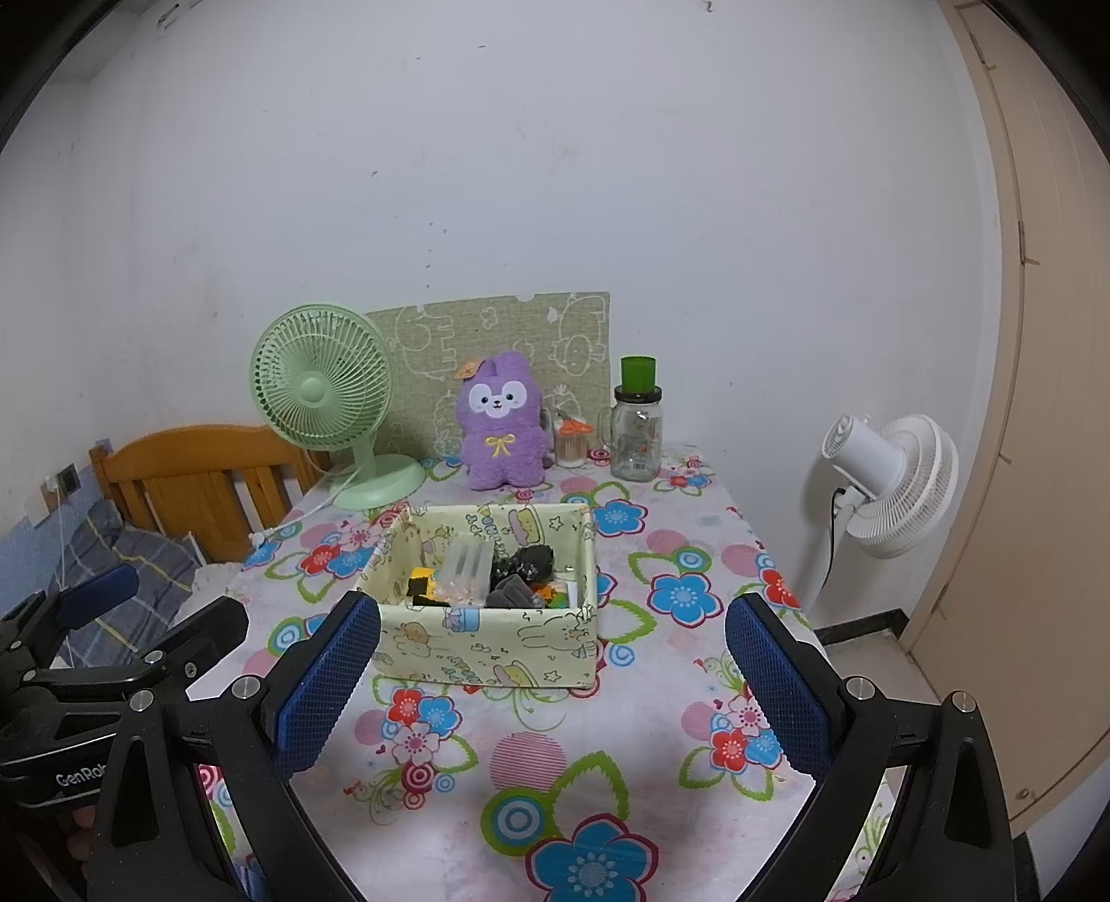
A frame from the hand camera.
[request] Suppose the camera sits at the origin with axes x right, y down, z forward. Where, in cm, is the purple plush rabbit?
[reply] (-8.1, -11.8, 65.3)
